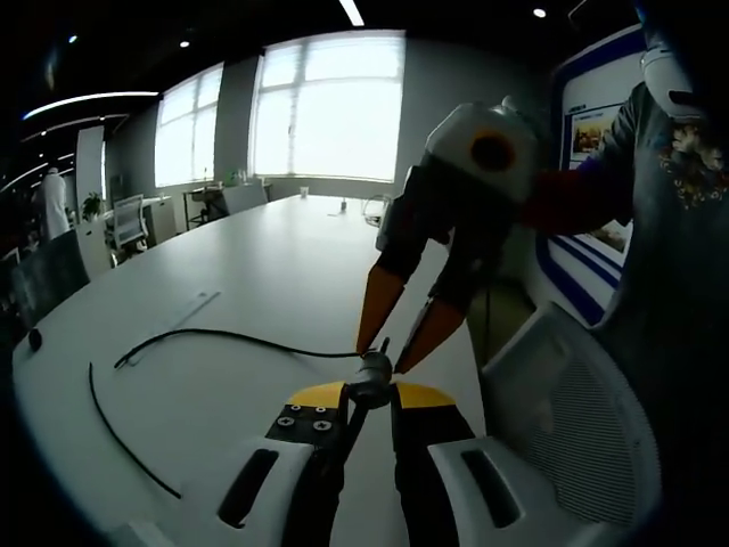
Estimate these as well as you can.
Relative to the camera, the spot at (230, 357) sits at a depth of 33.7 cm.
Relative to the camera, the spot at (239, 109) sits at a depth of 235.9 cm.
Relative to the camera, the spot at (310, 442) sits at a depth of 6.0 cm.
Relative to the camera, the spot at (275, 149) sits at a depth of 250.2 cm.
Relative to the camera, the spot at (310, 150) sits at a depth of 240.9 cm.
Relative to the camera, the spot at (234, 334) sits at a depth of 38.6 cm.
